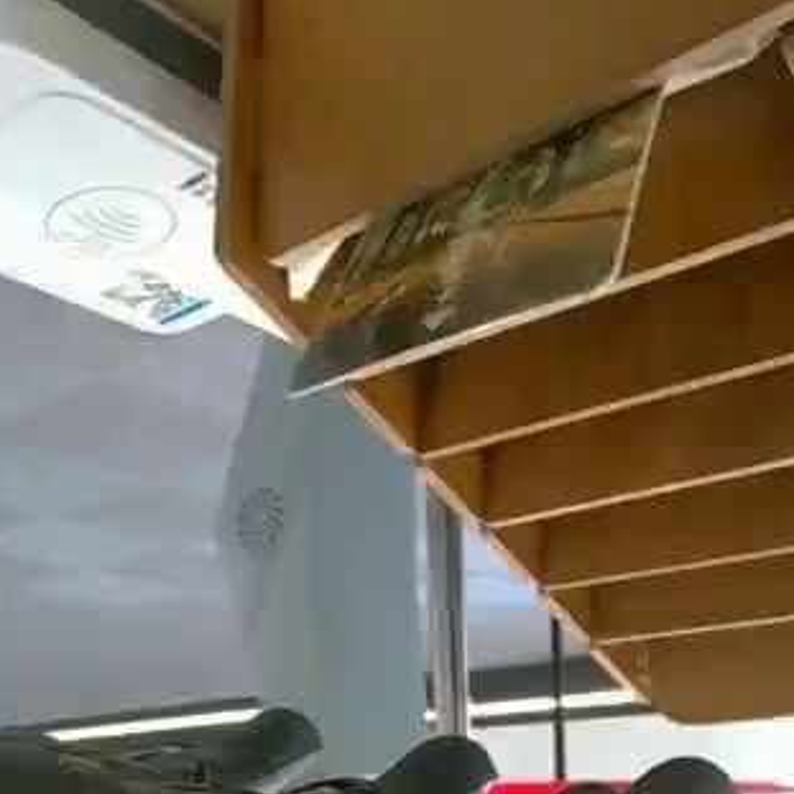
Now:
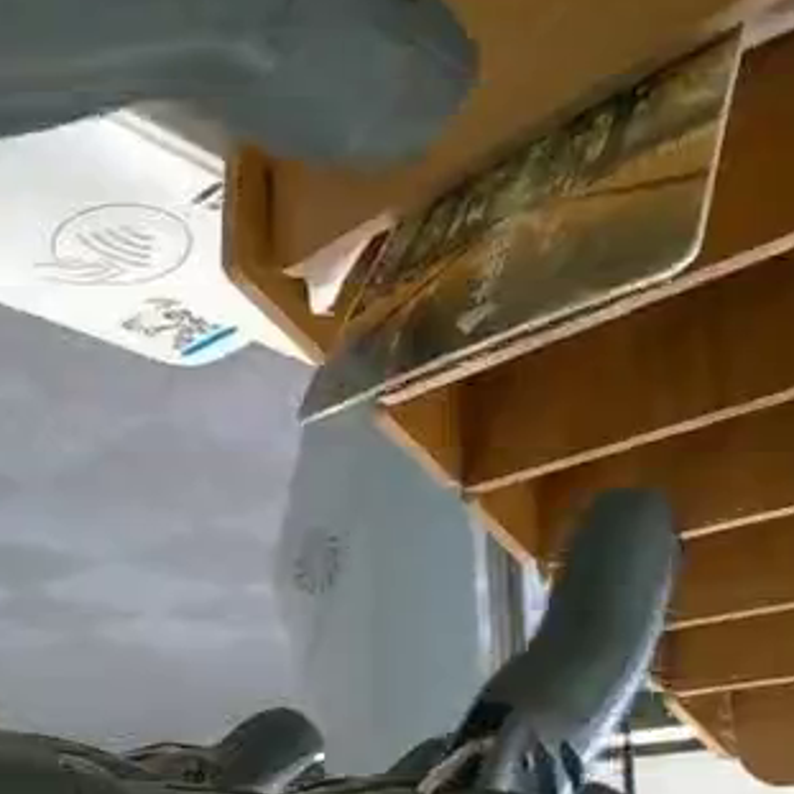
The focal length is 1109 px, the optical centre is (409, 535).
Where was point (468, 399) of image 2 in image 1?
[424, 375]
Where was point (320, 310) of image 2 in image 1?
[298, 296]
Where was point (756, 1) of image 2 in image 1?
[676, 64]
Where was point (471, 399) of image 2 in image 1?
[426, 375]
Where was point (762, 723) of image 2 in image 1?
[672, 668]
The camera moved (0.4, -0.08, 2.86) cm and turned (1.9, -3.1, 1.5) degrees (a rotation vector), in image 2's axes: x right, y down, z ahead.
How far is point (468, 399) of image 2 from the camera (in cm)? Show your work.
Same point in image 1: (424, 375)
Lens distortion: small
With the camera's turn undone = (424, 375) rotated by (-1.9, 3.1, -1.5) degrees = (480, 411)
Disparity in x = 480 - 468 = 12 px
Pixels from centre = 480 - 409 = 71 px
Depth = (focal length * move right - pixels from centre * move ahead) / disparity = (1109 * 0.4 - 71 * 2.86) / 12 = (443.6 - 203.06) / 12 = 240.54 / 12 = 20.0 cm
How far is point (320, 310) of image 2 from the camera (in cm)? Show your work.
Same point in image 1: (298, 296)
Lens distortion: small
With the camera's turn undone = (298, 296) rotated by (-1.9, 3.1, -1.5) degrees = (353, 337)
Disparity in x = 353 - 320 = 33 px
Pixels from centre = 353 - 409 = -56 px
Depth = (focal length * move right - pixels from centre * move ahead) / disparity = (1109 * 0.4 - (-56) * 2.86) / 33 = (443.6 - (-160.16)) / 33 = 603.76 / 33 = 18.3 cm
